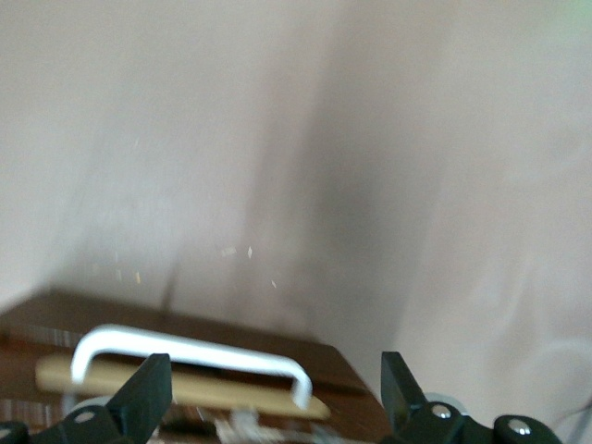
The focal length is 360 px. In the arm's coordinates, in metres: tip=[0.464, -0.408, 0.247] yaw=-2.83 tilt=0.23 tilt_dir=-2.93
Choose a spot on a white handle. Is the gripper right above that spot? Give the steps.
White handle: at (120, 339)
Where the gripper would land: (240, 258)
Offset right in the image ≈ -0.094 m
Offset up in the image ≈ -0.024 m
Image right, in the arm's axes = (cos(yaw), sin(yaw)) = (cos(-2.83), sin(-2.83)) = (-0.952, -0.307)
Image up, in the arm's axes = (-sin(yaw), cos(yaw)) = (0.307, -0.952)
Move = offset right * image right + offset up * image up = -0.094 * (-0.952, -0.307) + (-0.024) * (0.307, -0.952) = (0.082, 0.052) m
Target = tip + move = (0.464, -0.408) + (0.082, 0.052) = (0.546, -0.356) m
Length of the move = sqrt(0.082^2 + 0.052^2) = 0.097 m
Lined up (within 0.02 m)? 0.097 >= 0.02, so no
